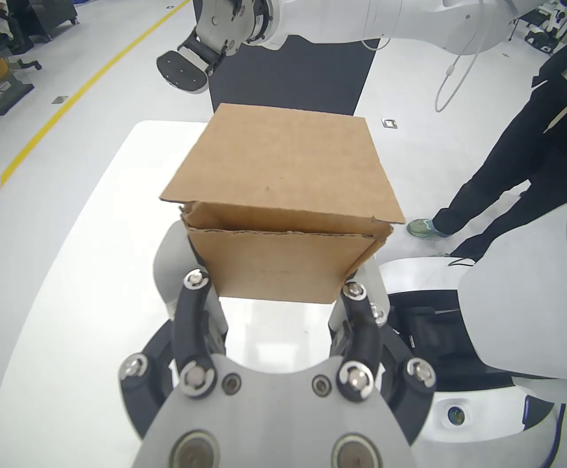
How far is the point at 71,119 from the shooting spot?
1582 millimetres

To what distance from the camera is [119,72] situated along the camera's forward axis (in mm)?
1979

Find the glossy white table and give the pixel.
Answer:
(80, 265)

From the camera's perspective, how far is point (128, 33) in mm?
2486

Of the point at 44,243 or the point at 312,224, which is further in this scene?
the point at 44,243

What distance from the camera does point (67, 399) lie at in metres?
0.271

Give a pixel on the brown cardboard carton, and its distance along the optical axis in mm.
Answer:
[283,178], 77 mm

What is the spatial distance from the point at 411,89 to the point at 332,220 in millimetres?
2890

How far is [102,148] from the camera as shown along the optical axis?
1.443 metres

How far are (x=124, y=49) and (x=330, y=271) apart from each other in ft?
11.618

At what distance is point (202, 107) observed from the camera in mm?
1769

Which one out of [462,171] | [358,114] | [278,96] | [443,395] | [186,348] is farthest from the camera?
[358,114]

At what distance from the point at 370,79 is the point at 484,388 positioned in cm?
265.3

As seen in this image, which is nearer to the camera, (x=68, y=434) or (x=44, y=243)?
(x=68, y=434)

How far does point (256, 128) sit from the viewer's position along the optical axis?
0.098 metres

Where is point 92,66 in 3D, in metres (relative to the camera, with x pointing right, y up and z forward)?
(-1.959, 1.806, 2.035)

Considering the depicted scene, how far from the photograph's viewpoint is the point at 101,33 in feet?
8.290

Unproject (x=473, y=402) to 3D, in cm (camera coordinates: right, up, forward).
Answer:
(56.3, -47.2, 53.6)

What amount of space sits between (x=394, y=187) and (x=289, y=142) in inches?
61.95
